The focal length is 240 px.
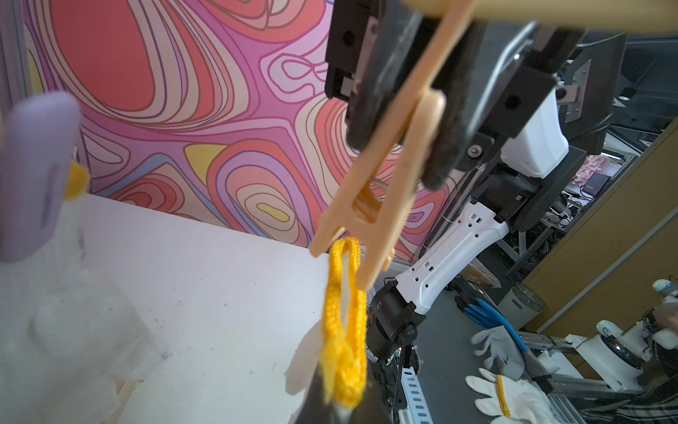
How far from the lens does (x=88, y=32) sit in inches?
17.03

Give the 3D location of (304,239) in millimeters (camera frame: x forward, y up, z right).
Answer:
(711, -86, -109)

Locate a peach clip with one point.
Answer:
(385, 184)

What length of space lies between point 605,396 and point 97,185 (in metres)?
1.400

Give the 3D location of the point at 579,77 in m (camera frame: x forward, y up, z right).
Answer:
(0.538, 0.279, 0.544)

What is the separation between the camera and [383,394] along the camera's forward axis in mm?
411

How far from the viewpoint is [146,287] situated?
1.321ft

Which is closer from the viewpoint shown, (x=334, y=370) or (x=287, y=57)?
(x=334, y=370)

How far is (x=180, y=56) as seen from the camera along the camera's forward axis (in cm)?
46.4

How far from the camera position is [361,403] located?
0.198ft

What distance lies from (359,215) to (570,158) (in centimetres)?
42.0

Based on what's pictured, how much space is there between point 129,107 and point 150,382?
1.613 feet

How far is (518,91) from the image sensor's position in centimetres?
11.2

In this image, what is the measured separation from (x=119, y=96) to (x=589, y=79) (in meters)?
0.974

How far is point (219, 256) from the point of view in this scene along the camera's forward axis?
51.7cm

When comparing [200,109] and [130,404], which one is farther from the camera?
[200,109]

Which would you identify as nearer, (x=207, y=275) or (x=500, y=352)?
(x=207, y=275)

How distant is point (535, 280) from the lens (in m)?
2.155
